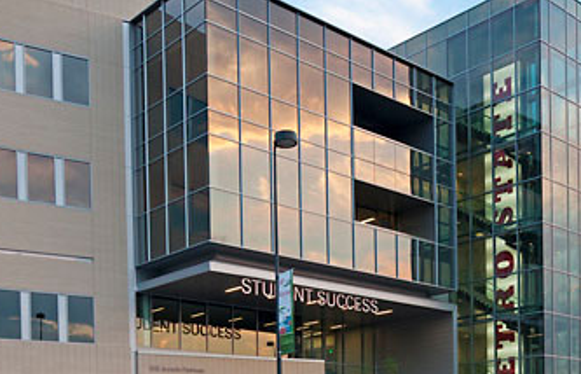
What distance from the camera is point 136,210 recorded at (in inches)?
1478

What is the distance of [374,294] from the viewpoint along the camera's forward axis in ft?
134

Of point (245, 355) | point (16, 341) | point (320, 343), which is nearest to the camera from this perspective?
point (16, 341)

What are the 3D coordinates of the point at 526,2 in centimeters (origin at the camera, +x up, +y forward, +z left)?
(971, 4525, -1243)

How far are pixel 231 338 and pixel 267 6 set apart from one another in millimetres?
15085

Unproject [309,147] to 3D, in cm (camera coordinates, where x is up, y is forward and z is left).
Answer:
(173, 3832, -86)

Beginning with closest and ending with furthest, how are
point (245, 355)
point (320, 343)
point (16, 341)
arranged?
point (16, 341) → point (245, 355) → point (320, 343)

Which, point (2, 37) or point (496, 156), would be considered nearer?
point (2, 37)

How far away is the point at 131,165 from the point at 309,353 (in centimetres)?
1568

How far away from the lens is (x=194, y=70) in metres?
35.0

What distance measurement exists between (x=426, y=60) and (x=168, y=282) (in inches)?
898

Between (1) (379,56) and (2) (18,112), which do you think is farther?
(1) (379,56)

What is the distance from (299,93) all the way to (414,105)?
29.5 ft

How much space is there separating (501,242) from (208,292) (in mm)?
15994

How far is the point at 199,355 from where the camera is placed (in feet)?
125

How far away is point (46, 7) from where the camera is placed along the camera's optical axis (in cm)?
3630

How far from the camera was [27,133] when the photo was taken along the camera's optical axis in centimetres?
3525

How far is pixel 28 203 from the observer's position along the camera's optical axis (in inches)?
1378

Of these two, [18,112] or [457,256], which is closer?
[18,112]

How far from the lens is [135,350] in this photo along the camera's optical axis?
3657 cm

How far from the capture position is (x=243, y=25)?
36424mm

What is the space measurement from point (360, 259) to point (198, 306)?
299 inches

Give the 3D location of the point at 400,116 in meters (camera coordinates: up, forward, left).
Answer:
(3.76, 46.00, -5.86)
